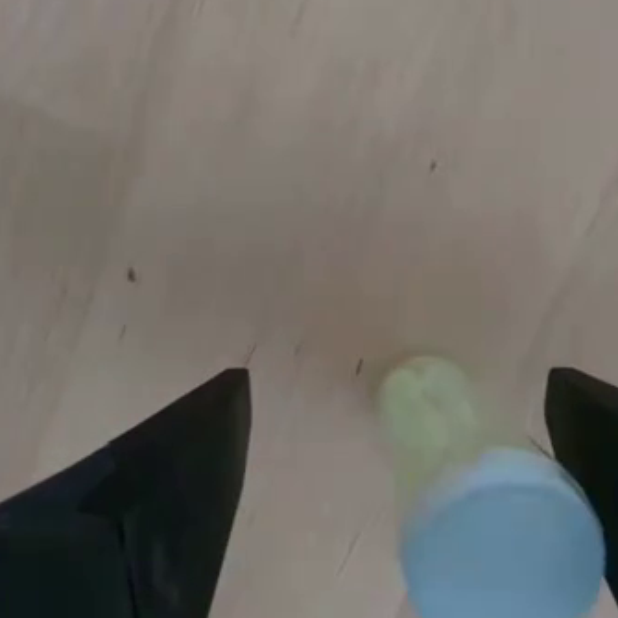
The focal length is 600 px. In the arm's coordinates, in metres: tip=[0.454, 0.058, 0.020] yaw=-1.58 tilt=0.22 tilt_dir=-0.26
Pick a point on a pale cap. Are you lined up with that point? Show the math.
Pale cap: at (500, 532)
Going straight down, the gripper lands at: (387, 395)
Gap right in the picture ~ 0.009 m
Gap up in the picture ~ -0.007 m
Picture right, in the arm's axes = (cos(yaw), sin(yaw)) = (cos(-1.58), sin(-1.58)) = (-0.009, -1.000)
Picture up, in the arm's axes = (-sin(yaw), cos(yaw)) = (1.000, -0.009)
Move = gap right * picture right + gap up * picture up = 0.009 * (-0.009, -1.000) + (-0.007) * (1.000, -0.009) = (-0.007, -0.009) m
Target = tip + move = (0.454, 0.058) + (-0.007, -0.009) = (0.447, 0.049) m
Distance to move = sqrt((-0.007)**2 + (-0.009)**2) = 0.011 m
Lined up (within 0.02 m)? 0.011 < 0.02, so yes
